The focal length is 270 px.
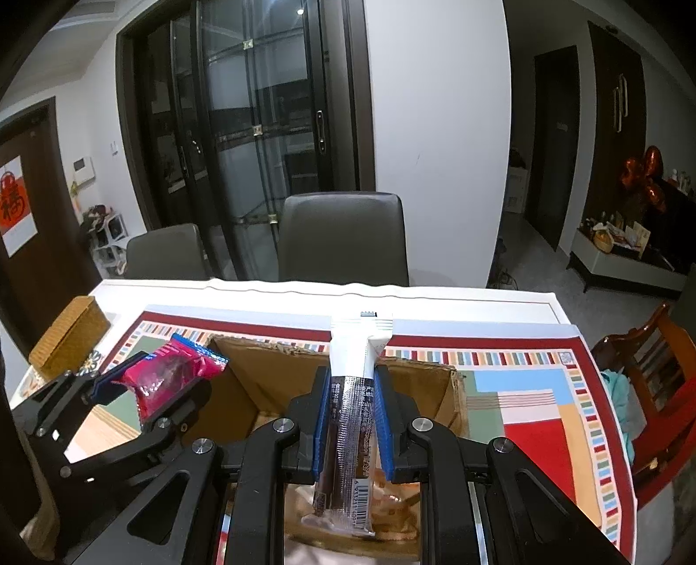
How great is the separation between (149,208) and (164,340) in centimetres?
155.0

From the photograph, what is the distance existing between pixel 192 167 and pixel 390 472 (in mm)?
1801

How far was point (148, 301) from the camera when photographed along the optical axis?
23.10 inches

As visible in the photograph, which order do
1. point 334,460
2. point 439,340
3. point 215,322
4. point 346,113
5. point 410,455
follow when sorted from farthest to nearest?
point 346,113, point 215,322, point 439,340, point 334,460, point 410,455

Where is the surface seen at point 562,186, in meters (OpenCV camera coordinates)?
(2.051, -0.970, 1.892)

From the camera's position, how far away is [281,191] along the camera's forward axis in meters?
1.366

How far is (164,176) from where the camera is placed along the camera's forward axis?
1.544 m

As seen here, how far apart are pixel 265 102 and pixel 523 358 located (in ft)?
4.679

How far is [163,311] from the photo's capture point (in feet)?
1.776

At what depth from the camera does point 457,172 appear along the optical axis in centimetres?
103.8

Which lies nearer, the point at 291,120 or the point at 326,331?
the point at 326,331

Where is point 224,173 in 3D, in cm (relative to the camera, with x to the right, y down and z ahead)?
(-70.1, -63.3, 134.5)

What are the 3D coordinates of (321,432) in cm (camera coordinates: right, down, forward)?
(-0.8, 4.6, 7.4)

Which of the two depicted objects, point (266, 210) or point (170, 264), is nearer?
point (170, 264)

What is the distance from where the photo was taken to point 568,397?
282mm

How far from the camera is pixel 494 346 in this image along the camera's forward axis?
0.393 metres

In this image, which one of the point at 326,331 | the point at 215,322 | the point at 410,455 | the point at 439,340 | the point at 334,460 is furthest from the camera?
the point at 215,322

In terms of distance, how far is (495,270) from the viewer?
1.828m

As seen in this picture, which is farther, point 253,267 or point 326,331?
point 253,267

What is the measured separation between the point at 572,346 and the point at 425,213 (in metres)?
0.923

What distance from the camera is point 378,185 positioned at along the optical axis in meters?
1.146

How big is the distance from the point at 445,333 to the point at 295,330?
25.7 centimetres

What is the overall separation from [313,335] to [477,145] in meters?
1.030
